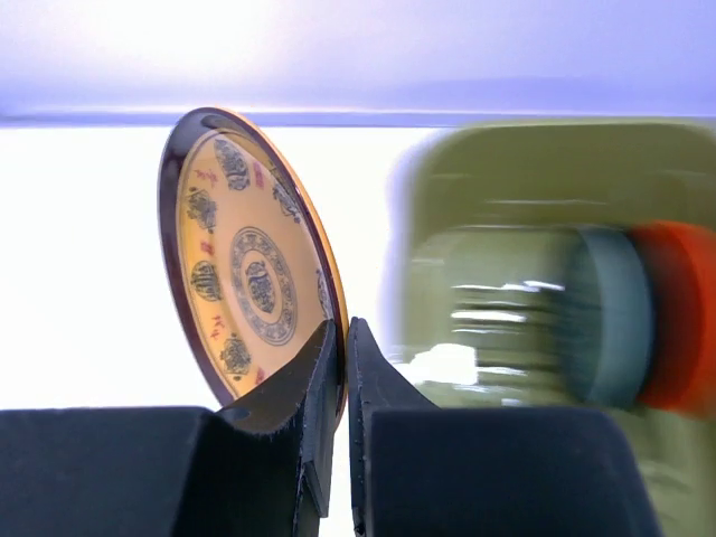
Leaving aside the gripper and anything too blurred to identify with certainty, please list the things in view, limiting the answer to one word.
Plate

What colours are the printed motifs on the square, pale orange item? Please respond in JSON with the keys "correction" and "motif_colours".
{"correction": "The pale orange item is round, not square.", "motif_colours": ["dark grey", "red"]}

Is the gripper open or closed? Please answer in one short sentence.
The gripper is closed on an object.

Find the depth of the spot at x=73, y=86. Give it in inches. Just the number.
25.1

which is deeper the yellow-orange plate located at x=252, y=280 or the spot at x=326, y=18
spot at x=326, y=18

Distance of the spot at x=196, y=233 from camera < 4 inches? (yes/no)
No

